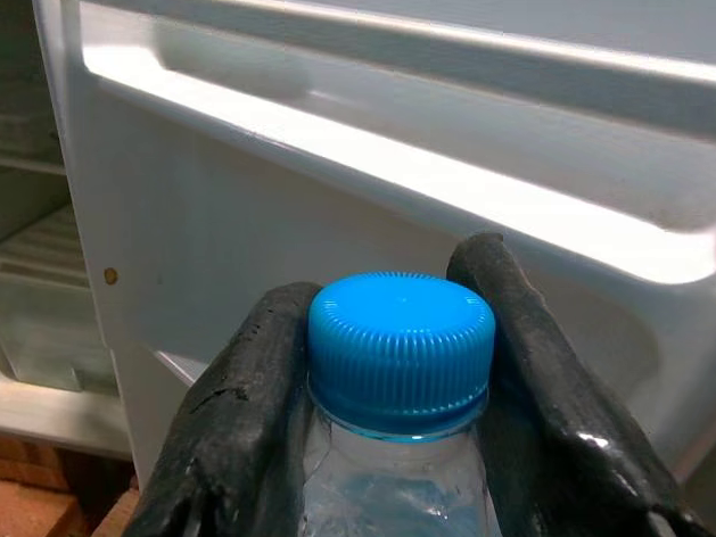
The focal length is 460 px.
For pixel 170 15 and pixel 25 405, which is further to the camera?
pixel 25 405

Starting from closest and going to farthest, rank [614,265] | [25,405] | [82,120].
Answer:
[614,265]
[82,120]
[25,405]

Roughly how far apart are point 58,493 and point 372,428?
972 millimetres

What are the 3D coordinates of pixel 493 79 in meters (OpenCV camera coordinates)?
(0.039, -0.055, 0.132)

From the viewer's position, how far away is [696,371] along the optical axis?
11.8 cm

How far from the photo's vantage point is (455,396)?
0.067 meters

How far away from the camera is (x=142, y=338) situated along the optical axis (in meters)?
0.374

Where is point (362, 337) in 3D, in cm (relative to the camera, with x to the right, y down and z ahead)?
(0.1, 1.0, 6.7)

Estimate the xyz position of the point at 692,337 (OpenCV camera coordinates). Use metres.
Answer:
(0.085, 0.017, 0.116)

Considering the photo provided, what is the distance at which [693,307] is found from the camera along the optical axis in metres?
0.113

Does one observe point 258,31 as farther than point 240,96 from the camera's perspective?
No

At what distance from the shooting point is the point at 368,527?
77 millimetres

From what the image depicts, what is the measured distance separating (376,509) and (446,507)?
0.012 m

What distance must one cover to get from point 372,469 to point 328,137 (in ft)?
0.486

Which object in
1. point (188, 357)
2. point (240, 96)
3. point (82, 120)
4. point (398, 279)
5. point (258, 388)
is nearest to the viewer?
point (258, 388)

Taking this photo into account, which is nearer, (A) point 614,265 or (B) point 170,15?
(A) point 614,265

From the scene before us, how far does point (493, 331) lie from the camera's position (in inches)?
2.78

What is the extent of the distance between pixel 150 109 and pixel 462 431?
9.76 inches

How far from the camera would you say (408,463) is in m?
0.072

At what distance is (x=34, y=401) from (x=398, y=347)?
0.892 metres

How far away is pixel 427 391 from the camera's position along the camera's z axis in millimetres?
65

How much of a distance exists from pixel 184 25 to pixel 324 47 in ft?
0.305

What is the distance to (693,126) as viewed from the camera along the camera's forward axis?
0.341 feet
